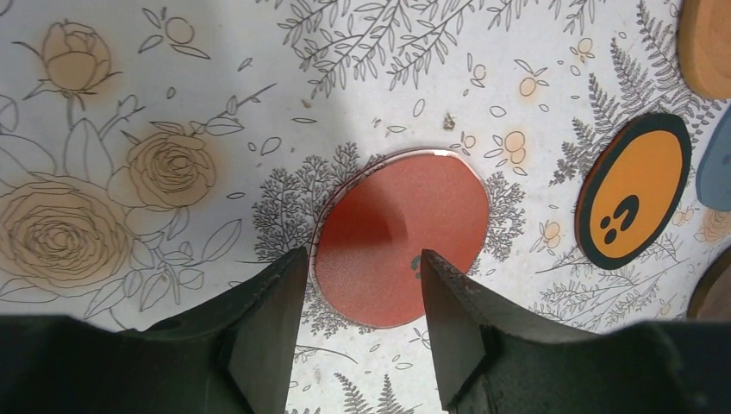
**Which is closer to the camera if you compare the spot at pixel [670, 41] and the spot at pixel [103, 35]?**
the spot at pixel [103, 35]

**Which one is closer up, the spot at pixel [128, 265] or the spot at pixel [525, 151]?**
the spot at pixel [128, 265]

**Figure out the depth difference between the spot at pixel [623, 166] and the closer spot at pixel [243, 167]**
0.064 meters

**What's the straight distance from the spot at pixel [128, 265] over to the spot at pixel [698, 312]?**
0.365 meters

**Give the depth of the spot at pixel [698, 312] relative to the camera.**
0.273 meters

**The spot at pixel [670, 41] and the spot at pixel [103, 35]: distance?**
0.240 meters

